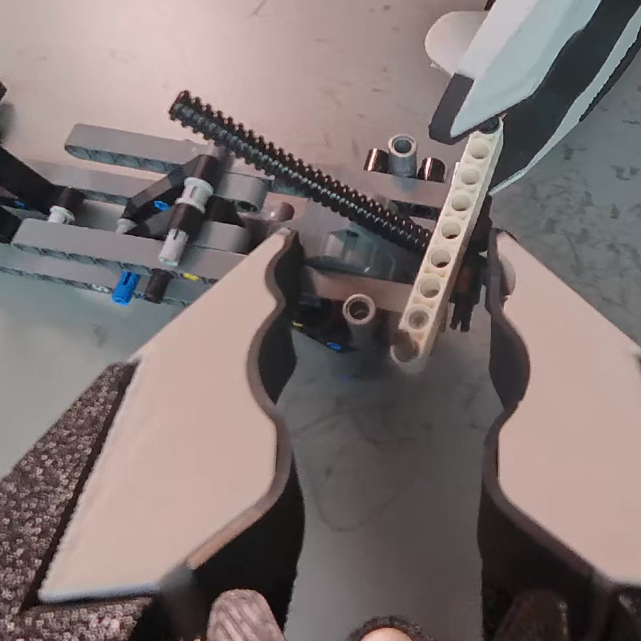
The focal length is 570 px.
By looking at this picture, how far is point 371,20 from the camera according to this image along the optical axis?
245mm

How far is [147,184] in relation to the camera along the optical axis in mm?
191

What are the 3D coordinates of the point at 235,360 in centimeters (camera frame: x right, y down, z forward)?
(-1.3, 0.6, 9.7)

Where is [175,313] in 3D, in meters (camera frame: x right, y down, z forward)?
(-0.046, -0.003, 0.201)

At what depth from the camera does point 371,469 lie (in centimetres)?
17.9

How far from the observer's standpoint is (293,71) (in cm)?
23.6

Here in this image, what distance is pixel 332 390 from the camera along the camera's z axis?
0.618 ft

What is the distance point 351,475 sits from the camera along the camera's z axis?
0.587ft

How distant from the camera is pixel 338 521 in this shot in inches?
6.85

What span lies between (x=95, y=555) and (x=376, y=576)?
11.7cm

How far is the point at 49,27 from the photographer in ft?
0.812

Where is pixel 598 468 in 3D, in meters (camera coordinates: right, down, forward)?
(0.037, 0.020, 0.071)

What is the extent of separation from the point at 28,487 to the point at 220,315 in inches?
1.56

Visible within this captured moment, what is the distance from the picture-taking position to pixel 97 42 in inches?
9.61
